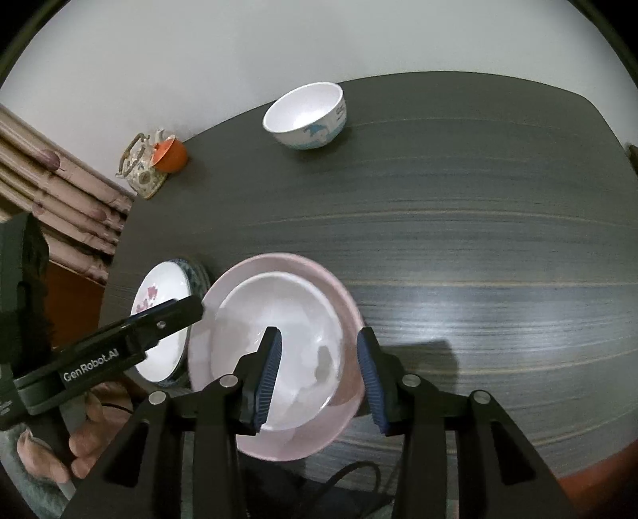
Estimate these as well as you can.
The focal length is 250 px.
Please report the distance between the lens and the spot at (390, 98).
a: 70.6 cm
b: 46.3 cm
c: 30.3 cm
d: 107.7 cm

c

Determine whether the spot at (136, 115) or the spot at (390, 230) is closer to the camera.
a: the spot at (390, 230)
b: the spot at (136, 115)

a

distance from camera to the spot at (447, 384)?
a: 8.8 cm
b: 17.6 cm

b

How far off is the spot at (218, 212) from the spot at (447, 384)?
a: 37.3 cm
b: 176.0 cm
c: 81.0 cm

a

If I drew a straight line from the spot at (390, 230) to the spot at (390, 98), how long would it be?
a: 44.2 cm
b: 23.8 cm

b

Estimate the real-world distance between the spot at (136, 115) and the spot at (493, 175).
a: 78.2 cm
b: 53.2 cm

a

